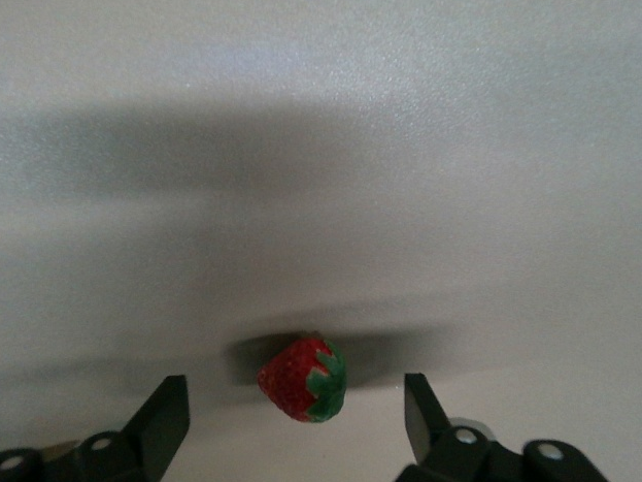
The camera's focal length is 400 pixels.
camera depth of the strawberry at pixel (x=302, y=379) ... 15 cm
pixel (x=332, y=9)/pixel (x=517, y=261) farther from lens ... pixel (x=517, y=261)
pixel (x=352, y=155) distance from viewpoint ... 14 cm
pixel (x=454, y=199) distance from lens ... 15 cm
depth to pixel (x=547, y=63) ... 14 cm
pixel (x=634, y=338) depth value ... 17 cm
